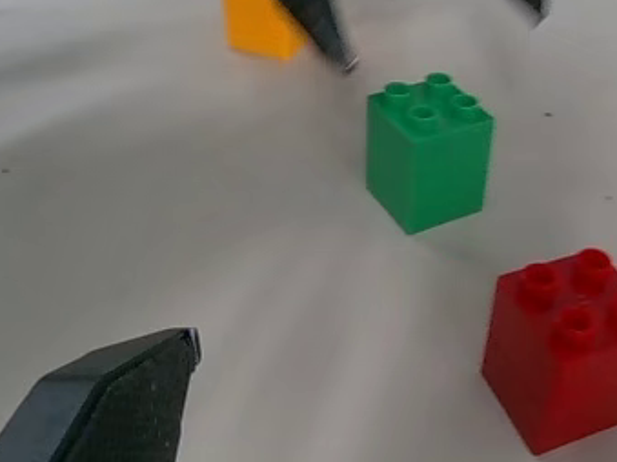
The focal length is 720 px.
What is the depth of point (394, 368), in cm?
21.0
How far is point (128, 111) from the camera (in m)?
0.298
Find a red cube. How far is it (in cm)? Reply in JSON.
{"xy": [576, 337], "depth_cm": 16.5}
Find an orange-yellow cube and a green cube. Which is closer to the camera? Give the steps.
Orange-yellow cube: at (261, 28), depth ≈ 32.5 cm
Green cube: at (430, 130), depth ≈ 23.1 cm
Comparison: 23.1 < 32.5
Closer to the camera: green cube
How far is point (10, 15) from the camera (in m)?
0.355
